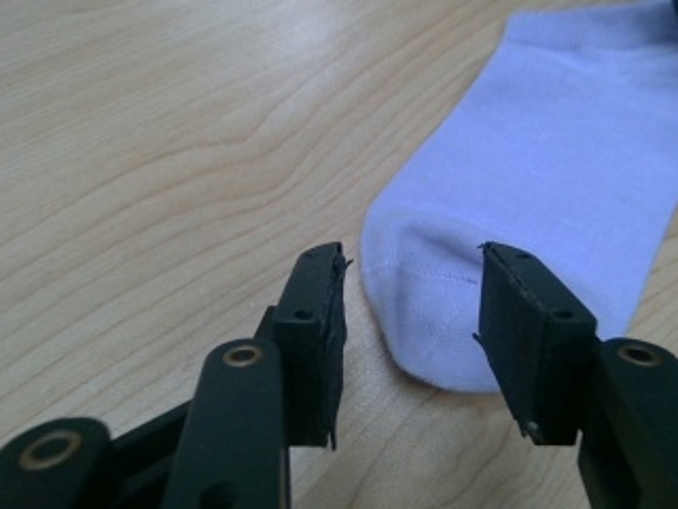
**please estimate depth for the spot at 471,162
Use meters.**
0.155 meters, roughly.

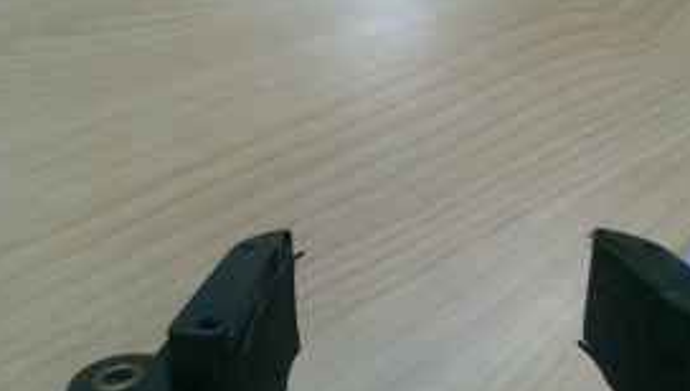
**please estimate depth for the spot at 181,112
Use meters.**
0.214 meters, roughly.

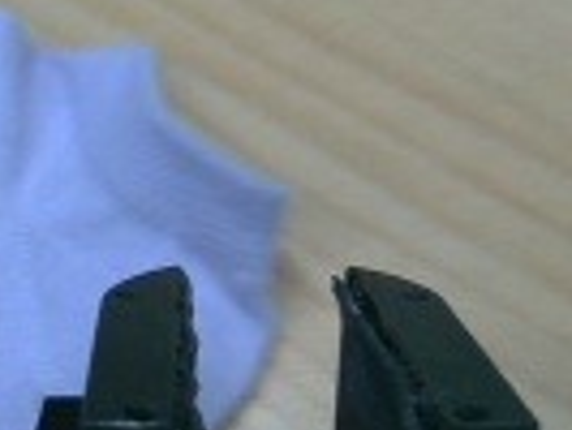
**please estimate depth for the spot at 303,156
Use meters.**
0.172 meters, roughly.

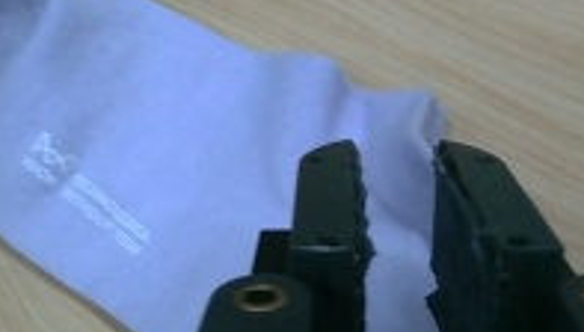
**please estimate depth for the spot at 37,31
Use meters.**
0.210 meters, roughly.

